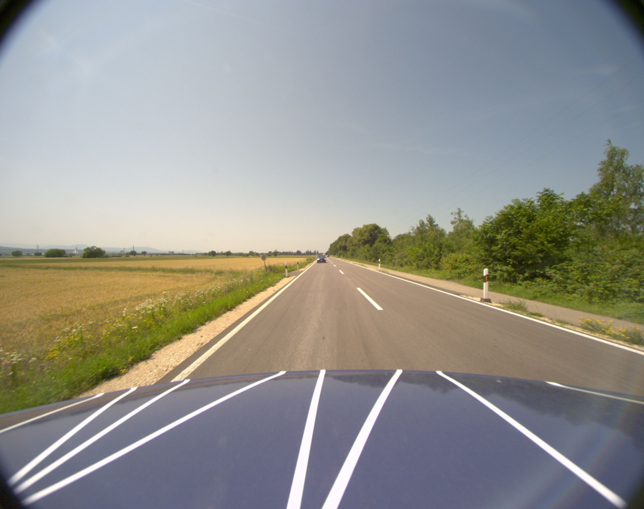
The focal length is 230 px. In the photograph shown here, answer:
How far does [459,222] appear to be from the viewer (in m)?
58.6

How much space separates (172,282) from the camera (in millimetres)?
15646

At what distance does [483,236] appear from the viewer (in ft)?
40.8

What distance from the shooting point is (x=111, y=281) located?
1516 cm

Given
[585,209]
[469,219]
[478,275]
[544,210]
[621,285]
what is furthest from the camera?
[469,219]

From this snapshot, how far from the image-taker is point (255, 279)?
1376 centimetres

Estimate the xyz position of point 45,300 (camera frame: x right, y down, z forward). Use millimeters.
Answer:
(-11969, 1851, 9754)

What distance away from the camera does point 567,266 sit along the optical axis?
870cm

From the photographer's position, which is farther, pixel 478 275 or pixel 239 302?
pixel 478 275

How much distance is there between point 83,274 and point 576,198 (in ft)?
119

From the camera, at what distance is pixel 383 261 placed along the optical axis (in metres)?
36.1

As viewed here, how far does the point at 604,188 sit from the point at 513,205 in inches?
1021

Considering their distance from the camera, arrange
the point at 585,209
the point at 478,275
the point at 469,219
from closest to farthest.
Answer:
the point at 585,209
the point at 478,275
the point at 469,219

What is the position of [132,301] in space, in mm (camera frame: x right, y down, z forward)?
(-7333, 1687, 8677)

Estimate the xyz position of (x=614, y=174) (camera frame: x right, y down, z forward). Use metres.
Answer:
(33.04, -9.33, 25.66)

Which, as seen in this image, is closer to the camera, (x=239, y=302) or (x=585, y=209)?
(x=239, y=302)

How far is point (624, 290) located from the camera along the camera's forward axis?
739 centimetres

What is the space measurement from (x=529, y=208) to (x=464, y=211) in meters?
52.8

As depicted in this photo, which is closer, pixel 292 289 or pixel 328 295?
pixel 328 295

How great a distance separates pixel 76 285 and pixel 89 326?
35.7 ft

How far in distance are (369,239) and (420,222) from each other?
2233 cm

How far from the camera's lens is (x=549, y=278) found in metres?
9.93

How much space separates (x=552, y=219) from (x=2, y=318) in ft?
67.1
